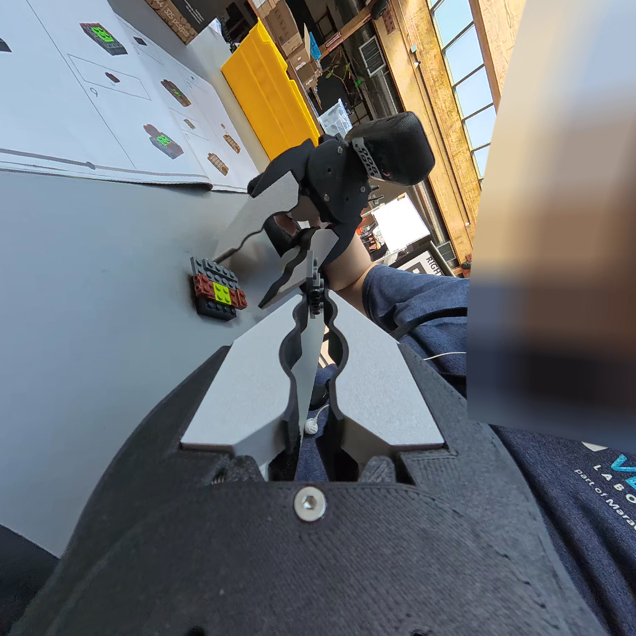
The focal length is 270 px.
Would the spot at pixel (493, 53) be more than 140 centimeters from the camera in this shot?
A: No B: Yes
B: Yes
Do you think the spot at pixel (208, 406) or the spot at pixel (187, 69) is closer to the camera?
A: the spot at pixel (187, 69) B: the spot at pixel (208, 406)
B: the spot at pixel (208, 406)
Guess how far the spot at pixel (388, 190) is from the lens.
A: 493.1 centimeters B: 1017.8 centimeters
A: 493.1 centimeters
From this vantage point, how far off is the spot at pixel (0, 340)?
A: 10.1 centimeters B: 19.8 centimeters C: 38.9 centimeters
A: 10.1 centimeters
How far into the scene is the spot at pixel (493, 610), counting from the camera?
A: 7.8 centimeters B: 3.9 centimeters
B: 3.9 centimeters
